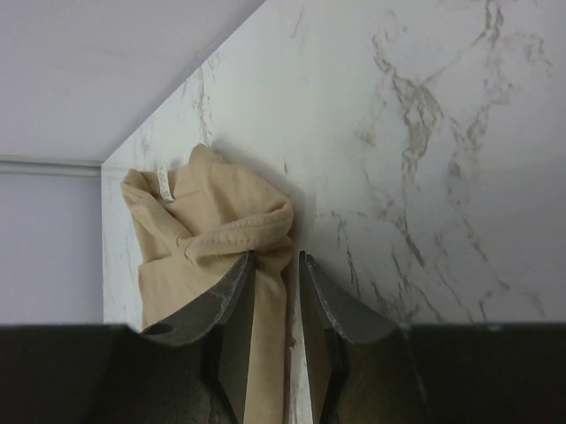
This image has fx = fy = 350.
(1) How far into the scene is pixel 422,296, counting from the camera? Report lengths in centimetres. No need to be exact. Leave out the unit.
Solution: 11
(2) Is pixel 88,141 set back farther from the camera than pixel 212,208? True or false?
Solution: True
(3) Tell me which of pixel 331,13 and pixel 314,317 is more distant from the lens.
Solution: pixel 331,13
(4) Compute the depth of pixel 201,140 in camera coordinates. Report lengths in centimetres. No need to be exact. Leave out the unit.
Solution: 25
(5) Is the gap between the camera and pixel 344,109 smaller than 10 centimetres? True or false?
Solution: False
(6) How far apart are pixel 344,109 and pixel 422,296 in real space, point to point? Report lengths in centimetres. No need to be exact. Leave out the unit.
Solution: 8
